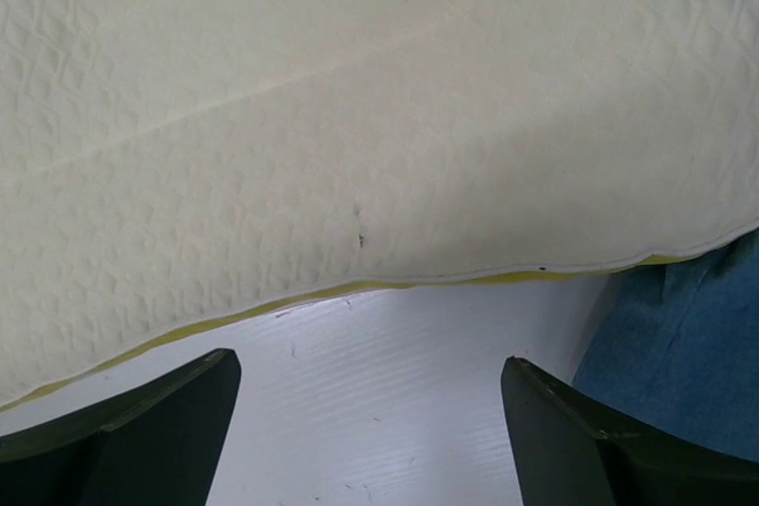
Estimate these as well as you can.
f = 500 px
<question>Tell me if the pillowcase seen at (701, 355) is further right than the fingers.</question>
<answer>yes</answer>
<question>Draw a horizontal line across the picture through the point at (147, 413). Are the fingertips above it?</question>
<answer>yes</answer>
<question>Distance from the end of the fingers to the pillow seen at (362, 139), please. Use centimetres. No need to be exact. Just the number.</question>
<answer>10</answer>
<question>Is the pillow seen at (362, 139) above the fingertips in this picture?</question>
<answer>yes</answer>
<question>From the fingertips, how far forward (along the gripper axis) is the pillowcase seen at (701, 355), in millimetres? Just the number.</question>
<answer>58</answer>
